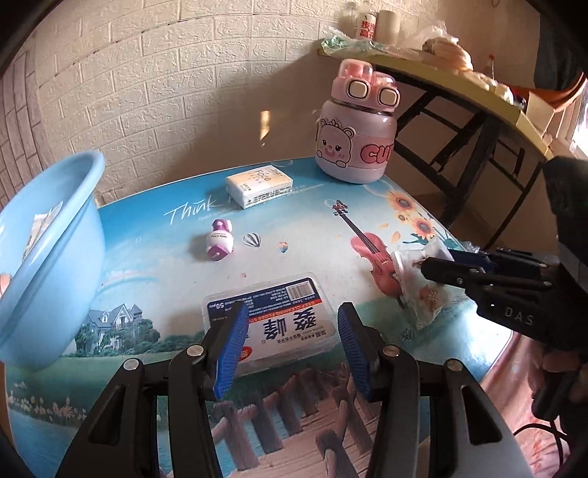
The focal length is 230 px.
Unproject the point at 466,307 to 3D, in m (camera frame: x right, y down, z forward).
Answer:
(0.163, 0.055, 0.163)

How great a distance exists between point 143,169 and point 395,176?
106.1cm

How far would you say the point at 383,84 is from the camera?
0.19 meters

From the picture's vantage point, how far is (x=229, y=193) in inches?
9.58

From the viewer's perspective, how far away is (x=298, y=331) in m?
0.13

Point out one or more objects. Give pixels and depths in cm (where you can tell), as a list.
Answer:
- big pink bear-print bottle (356,136): 23.0 cm
- tissue pack (259,184): 22.8 cm
- light blue basin (47,257)
- small pink-and-white toy bottle (218,244): 17.9 cm
- picture-printed table (147,239): 19.6 cm
- clear plastic floss box (270,323)

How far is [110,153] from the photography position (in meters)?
0.47

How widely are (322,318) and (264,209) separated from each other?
0.14 m

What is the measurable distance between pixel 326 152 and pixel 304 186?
0.173ft

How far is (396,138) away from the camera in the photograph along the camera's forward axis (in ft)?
1.89

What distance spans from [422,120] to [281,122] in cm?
43.5

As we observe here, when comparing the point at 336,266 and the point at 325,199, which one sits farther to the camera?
the point at 325,199

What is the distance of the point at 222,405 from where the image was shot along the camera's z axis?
0.11 meters

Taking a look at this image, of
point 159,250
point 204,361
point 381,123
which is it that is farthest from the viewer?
point 381,123

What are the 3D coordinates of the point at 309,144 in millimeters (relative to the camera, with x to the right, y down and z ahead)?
(55, -366, 731)

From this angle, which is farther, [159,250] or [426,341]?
[159,250]

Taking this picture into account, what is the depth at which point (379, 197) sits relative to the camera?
0.894ft

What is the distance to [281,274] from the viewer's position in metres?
0.18
